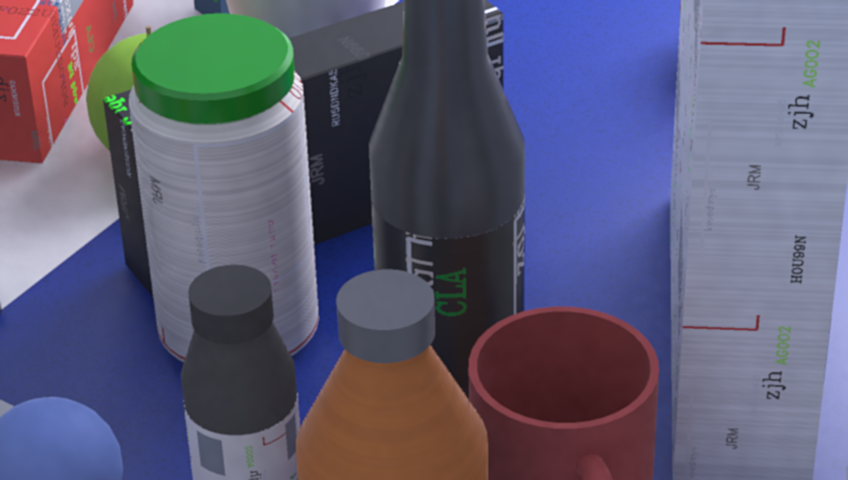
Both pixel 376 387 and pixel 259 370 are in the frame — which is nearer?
pixel 376 387

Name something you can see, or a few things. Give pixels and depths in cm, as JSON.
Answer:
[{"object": "jar", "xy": [223, 167], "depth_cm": 84.6}]

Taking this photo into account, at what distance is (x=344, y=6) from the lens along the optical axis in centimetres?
103.4

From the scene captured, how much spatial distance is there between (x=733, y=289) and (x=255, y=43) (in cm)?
22.0

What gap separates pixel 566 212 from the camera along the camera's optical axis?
1.008 meters

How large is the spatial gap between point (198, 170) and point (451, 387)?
0.221 metres

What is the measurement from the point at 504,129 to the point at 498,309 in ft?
0.256

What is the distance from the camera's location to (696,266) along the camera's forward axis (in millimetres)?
787

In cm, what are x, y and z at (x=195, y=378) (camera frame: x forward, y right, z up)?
(76.8, -8.3, -5.0)

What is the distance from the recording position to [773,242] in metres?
0.777

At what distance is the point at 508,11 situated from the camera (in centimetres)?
116.1

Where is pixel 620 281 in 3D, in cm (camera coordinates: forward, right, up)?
(96.4, 9.0, -1.9)

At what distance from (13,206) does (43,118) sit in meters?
0.051

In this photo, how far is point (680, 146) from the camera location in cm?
89.5

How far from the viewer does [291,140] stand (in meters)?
0.860

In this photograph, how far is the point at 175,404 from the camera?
903 mm

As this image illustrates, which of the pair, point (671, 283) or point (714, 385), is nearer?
point (714, 385)

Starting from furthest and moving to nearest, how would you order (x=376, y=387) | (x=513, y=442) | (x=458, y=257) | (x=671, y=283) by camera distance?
(x=671, y=283), (x=458, y=257), (x=513, y=442), (x=376, y=387)
